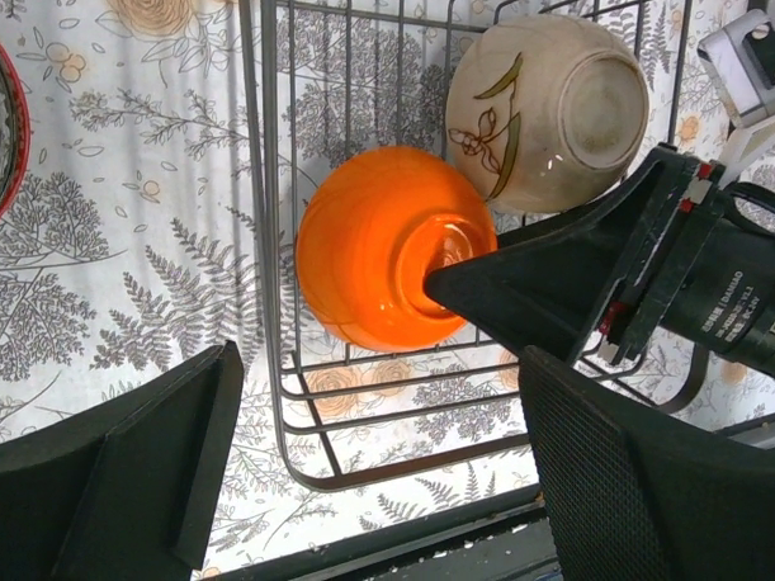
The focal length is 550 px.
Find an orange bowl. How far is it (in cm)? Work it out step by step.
Position in the image: (398, 222)
Edge pixels: (352, 343), (432, 156)
Apparent size = √((432 - 352)² + (343 - 156)²) = 203 px
Actual size ≈ 10.4 cm
Distance from the camera = focal length · actual size / apparent size = 550 · 10.4 / 203 = 28.2 cm
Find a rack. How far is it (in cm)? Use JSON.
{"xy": [364, 36], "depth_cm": 30.8}
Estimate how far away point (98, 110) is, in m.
0.263
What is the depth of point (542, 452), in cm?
12.4
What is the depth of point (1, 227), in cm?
25.7
